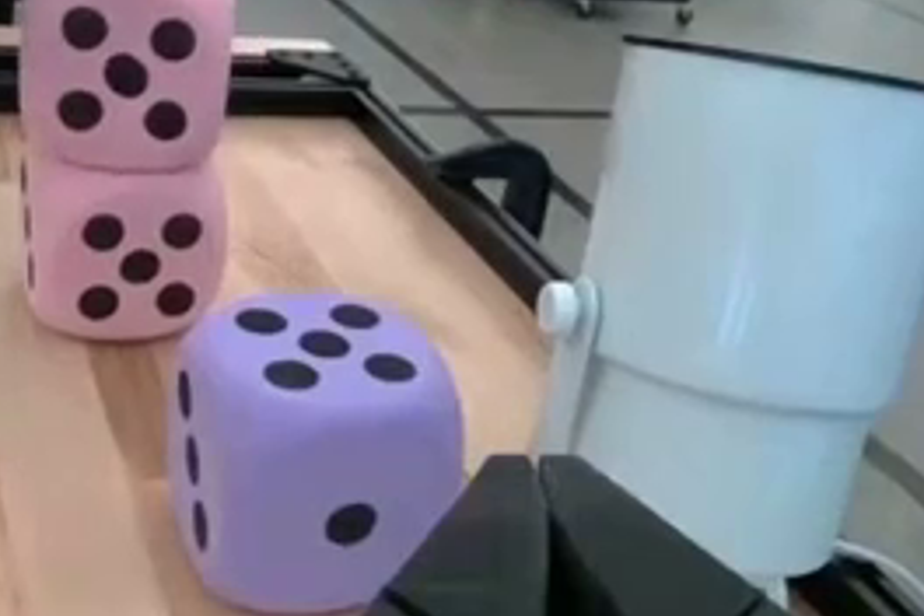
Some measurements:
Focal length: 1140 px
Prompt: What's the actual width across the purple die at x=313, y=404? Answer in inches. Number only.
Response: 3.8

